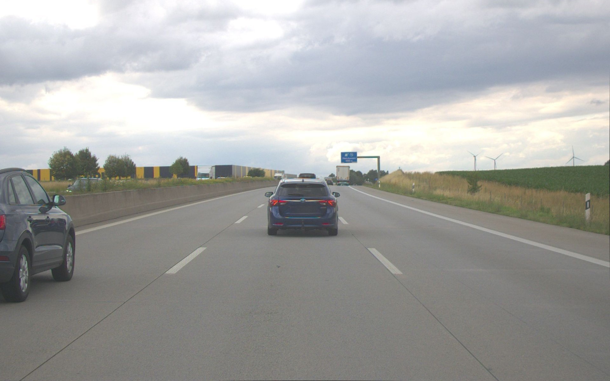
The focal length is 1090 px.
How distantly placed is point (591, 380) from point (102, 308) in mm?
5944

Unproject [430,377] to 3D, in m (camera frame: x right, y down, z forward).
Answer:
(0.96, 1.44, 8.25)

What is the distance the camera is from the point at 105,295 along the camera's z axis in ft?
44.6

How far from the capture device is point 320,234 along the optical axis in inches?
1088

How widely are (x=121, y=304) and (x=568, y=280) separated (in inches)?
270

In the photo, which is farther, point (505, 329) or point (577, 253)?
point (577, 253)

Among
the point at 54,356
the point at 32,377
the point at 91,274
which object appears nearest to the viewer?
the point at 32,377

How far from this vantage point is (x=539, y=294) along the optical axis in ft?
46.6

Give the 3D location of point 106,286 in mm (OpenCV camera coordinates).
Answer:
(-2635, 1333, 14620)

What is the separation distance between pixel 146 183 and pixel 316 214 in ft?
71.3

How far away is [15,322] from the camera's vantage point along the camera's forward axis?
11.3 meters

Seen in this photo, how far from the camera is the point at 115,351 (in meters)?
9.29

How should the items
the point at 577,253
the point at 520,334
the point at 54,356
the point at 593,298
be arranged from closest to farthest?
the point at 54,356 < the point at 520,334 < the point at 593,298 < the point at 577,253

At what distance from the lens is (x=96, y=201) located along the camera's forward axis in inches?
1325

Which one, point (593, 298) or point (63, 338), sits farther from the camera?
point (593, 298)

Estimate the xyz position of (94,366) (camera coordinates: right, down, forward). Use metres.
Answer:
(-1.64, 1.41, 8.58)

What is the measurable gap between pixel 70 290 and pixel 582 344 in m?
7.09

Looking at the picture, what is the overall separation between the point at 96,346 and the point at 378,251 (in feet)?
41.4

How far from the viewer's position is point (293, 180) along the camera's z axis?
2575 cm

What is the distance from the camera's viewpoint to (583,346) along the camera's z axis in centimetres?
984

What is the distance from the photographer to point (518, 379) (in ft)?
26.9

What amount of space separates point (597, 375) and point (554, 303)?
4.90 meters

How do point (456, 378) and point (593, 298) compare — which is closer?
point (456, 378)
